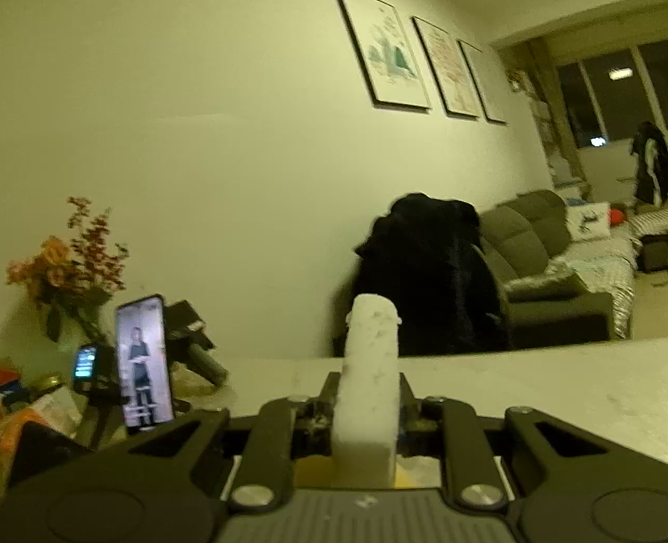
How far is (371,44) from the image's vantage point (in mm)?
1568

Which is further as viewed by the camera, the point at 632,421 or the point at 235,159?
the point at 235,159

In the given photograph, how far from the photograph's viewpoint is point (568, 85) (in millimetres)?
3261

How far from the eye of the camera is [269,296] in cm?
106.5

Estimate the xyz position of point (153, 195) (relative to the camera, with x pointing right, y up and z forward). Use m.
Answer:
(-0.442, 0.188, 0.873)

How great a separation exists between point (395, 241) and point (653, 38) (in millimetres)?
4174

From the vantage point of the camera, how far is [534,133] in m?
3.012

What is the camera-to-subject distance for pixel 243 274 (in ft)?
3.346

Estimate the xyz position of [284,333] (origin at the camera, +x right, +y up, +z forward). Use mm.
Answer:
(-139, -170, 1078)

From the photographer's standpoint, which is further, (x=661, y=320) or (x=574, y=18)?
(x=574, y=18)

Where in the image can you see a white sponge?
(370, 355)

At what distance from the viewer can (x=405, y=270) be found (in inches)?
41.42

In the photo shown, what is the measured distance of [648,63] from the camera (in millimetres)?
2640

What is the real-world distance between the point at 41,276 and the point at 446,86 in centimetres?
217.5

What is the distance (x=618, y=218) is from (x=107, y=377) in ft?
10.238

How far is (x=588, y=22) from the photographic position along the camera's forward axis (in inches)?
111.82

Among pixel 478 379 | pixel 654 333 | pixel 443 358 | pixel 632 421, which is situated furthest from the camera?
pixel 654 333

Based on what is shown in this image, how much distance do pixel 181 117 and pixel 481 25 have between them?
10.334 ft
